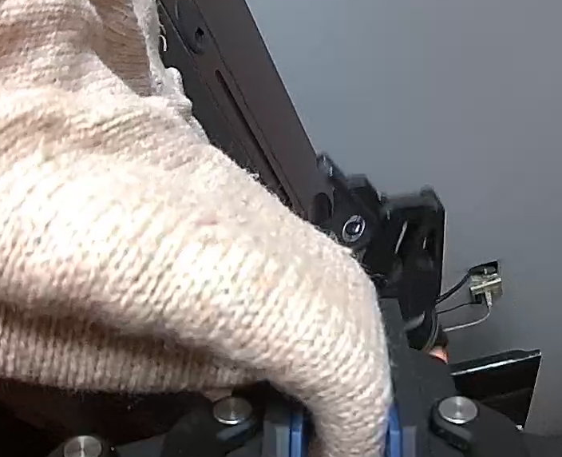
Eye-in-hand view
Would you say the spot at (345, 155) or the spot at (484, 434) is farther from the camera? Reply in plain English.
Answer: It's the spot at (345, 155).
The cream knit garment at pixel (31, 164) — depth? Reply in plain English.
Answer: It's about 0.072 metres away.
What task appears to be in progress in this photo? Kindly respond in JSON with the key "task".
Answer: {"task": "gripping and handling a cream knitted garment"}
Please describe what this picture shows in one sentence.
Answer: A cream knitted garment is held between the blue-edged fingers of a gripper, with black mechanical equipment and a plain grey wall behind it.
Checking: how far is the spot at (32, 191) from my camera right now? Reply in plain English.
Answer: That's 0.071 metres.
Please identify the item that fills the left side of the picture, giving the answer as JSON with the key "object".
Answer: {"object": "cream knitted garment"}
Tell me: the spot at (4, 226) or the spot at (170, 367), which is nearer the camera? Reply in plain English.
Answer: The spot at (4, 226) sits closer.
